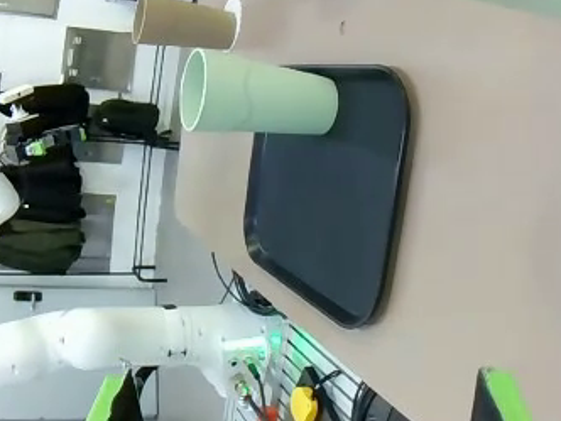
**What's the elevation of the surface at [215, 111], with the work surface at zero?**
roughly 14.4cm

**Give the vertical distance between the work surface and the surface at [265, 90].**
roughly 9.3cm

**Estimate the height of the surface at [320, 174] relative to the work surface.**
roughly 0.0cm

